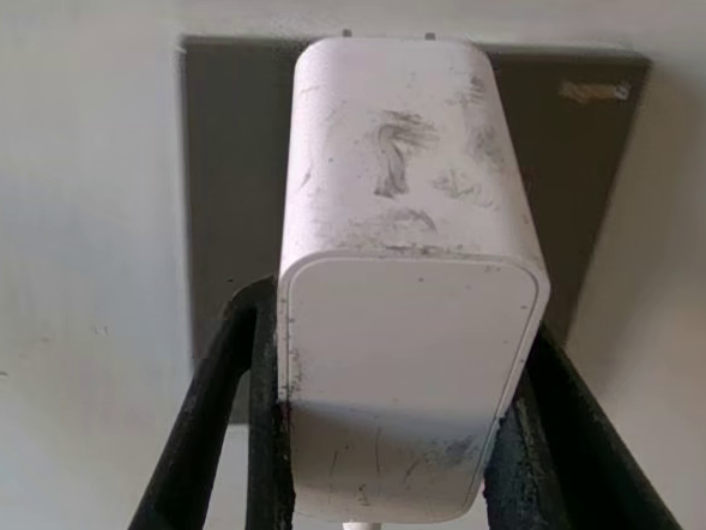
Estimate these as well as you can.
Comparing the adapter @ (412, 295) with the wall socket @ (586, 175), the nearer to the camera is the adapter.
Straight-line distance, the wall socket @ (586, 175) to the point at (391, 277): 8.8 centimeters.
From the lens, the point at (391, 277) is about 8.9 centimeters away.
Along the camera's viewing axis, the point at (4, 302) is 17.0 centimeters out.
The direct distance between the point at (367, 5) and the adapter @ (412, 295) works out to 7.7 centimeters.
Of the point at (5, 462) and the point at (367, 5), the shallower in depth is the point at (367, 5).
From the viewpoint of this photo, the point at (653, 291) is 19.0 centimeters away.
The distance separating the point at (37, 229) and the point at (4, 302) is roughly 2.1 centimeters.
